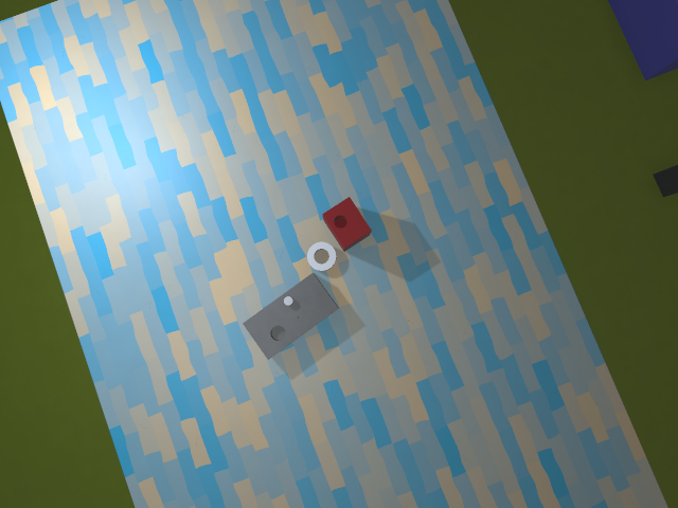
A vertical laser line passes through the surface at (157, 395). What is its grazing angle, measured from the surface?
approximately 90°
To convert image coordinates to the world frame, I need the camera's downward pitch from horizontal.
approximately 85°
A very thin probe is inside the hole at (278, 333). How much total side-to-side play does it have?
approximately 1.2 inches
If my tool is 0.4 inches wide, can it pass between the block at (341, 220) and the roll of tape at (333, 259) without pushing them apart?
yes
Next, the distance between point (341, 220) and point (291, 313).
approximately 8.5 inches
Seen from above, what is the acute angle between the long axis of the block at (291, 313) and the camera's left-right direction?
approximately 36°
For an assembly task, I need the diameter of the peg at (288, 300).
approximately 0.7 inches
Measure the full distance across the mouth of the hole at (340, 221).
approximately 1.0 inches
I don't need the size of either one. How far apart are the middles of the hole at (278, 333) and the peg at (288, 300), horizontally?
approximately 2.7 inches
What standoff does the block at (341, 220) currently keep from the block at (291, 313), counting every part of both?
approximately 3.1 inches
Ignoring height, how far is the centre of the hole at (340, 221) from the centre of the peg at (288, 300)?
approximately 7.4 inches
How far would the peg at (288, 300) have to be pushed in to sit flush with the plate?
approximately 0.4 inches
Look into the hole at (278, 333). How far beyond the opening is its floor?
approximately 0.4 inches
